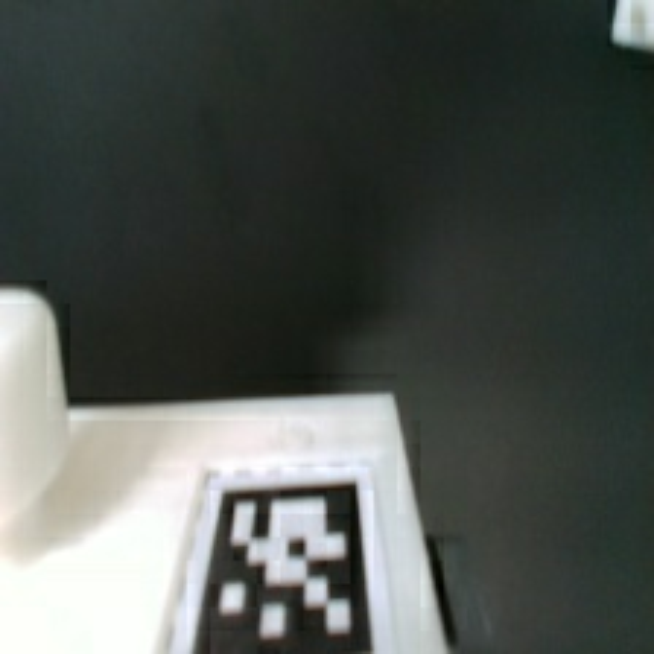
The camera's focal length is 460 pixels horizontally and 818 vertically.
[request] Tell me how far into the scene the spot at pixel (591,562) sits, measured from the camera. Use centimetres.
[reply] about 12.3 centimetres
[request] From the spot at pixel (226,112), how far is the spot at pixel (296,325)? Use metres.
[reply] about 0.030 metres
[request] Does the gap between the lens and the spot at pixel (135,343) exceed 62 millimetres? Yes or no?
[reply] yes
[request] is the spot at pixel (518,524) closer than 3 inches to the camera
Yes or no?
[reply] no
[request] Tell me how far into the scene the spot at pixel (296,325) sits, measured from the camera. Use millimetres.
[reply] about 105 millimetres
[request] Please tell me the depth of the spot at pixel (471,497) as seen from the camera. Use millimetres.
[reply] about 116 millimetres
